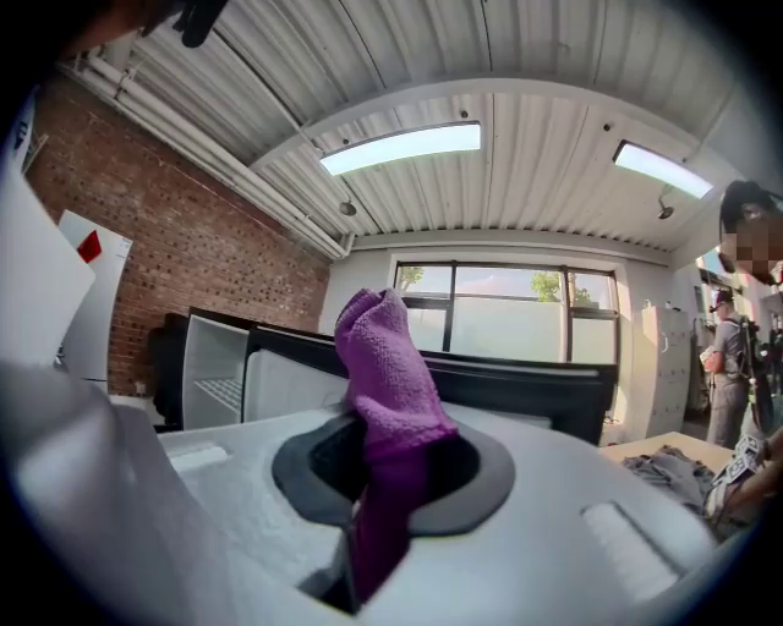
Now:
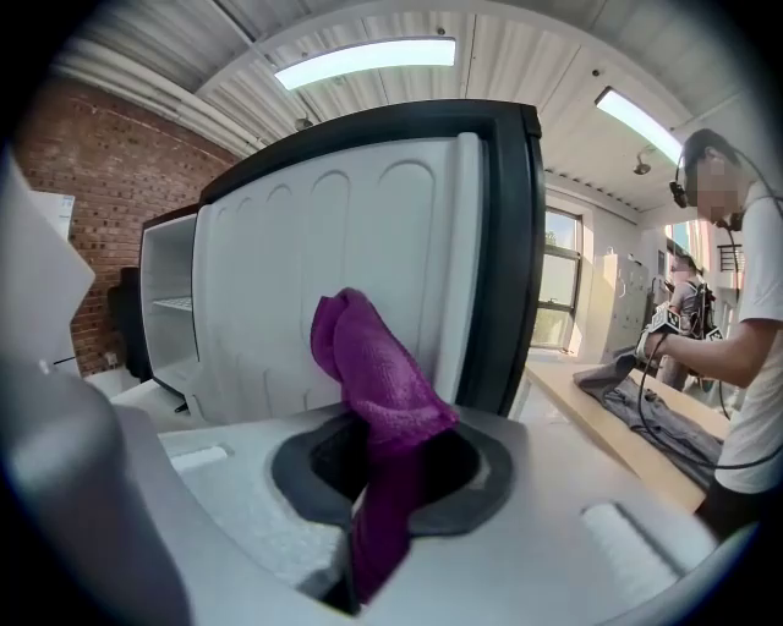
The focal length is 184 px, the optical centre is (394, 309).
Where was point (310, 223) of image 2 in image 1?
hidden
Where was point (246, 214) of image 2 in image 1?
[301, 400]
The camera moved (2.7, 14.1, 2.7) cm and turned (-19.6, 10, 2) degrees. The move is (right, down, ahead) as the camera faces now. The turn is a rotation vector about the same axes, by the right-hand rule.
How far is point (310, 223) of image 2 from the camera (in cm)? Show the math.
Same point in image 1: hidden, so can't triangulate
Depth: about 12.5 cm
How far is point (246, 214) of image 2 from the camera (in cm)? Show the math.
Same point in image 1: (301, 400)
Lens distortion: too large to triangulate
Depth: about 15.2 cm
